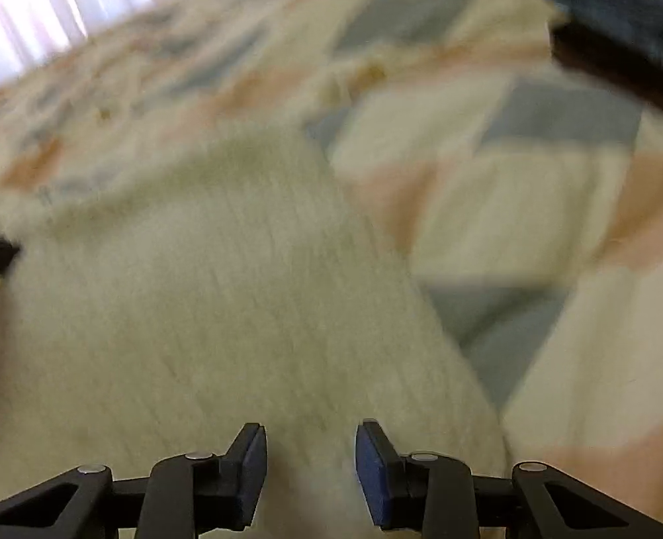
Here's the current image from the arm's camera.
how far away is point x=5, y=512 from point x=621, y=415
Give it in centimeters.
Estimated: 22.8 cm.

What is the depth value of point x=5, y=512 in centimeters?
6.4 cm.

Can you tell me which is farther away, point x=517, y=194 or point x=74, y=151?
Point x=74, y=151 is more distant.

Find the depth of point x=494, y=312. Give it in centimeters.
I'd say 26.6 cm.

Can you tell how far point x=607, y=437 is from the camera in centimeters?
18.5 cm, roughly.

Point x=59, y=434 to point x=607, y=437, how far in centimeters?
Close to 22.6 cm.

